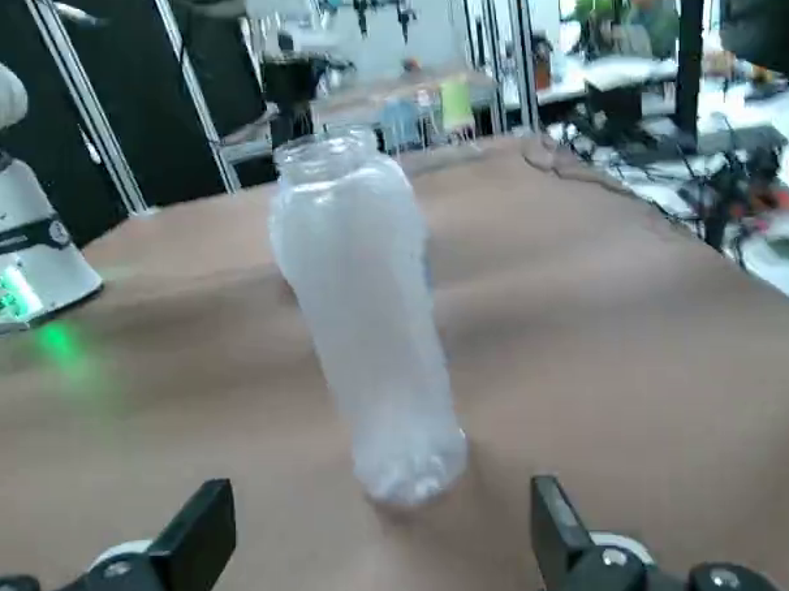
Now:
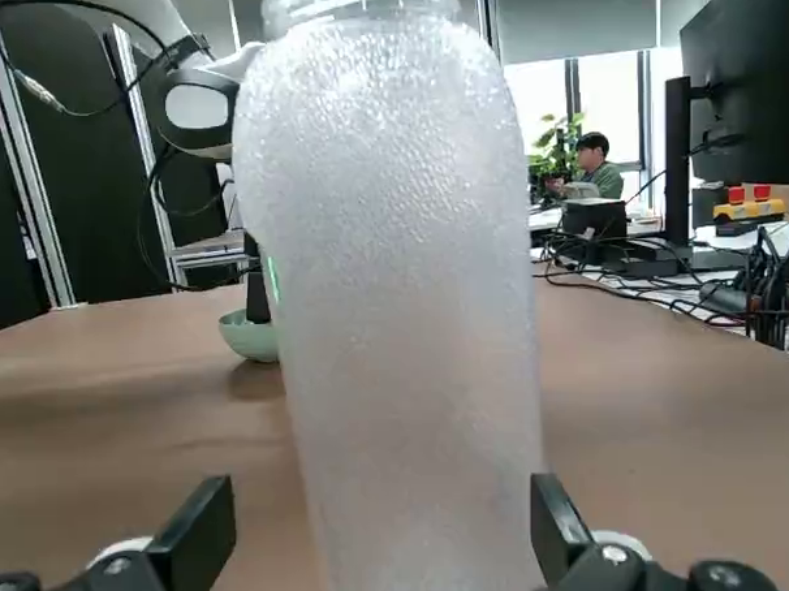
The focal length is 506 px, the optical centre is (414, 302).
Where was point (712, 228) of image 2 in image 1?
[744, 87]
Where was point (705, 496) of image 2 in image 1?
[593, 373]
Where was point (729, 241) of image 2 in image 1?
[754, 110]
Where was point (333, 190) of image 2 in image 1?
[313, 264]
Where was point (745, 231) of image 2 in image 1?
[774, 93]
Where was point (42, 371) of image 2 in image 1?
[143, 281]
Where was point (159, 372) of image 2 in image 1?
[231, 280]
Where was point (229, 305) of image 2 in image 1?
hidden
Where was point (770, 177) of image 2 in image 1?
[770, 62]
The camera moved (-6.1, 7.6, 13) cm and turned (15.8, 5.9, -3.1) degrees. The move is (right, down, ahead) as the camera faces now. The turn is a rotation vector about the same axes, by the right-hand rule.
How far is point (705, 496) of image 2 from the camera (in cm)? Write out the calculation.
In image 1: (593, 373)
Lens distortion: small
Without the rotation = (593, 373) rotated by (-15.8, -5.9, 3.1) degrees = (540, 529)
Parallax in x = 540 − 705 = -165 px
Pixels from centre = 540 − 414 = 126 px
Depth = (focal length × move right − pixels from centre × move ahead) / parallax = (506 × (-6.1) − 126 × 13) / (-165) = (-3086.6 − 1638) / (-165) = -4724.6 / (-165) = 28.6 cm
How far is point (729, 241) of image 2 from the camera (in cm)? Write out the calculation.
In image 1: (754, 110)
Lens distortion: small
Without the rotation = (754, 110) rotated by (-15.8, -5.9, 3.1) degrees = (672, 279)
Parallax in x = 672 − 729 = -57 px
Pixels from centre = 672 − 414 = 258 px
Depth = (focal length × move right − pixels from centre × move ahead) / parallax = (506 × (-6.1) − 258 × 13) / (-57) = (-3086.6 − 3354) / (-57) = -6440.6 / (-57) = 113.0 cm
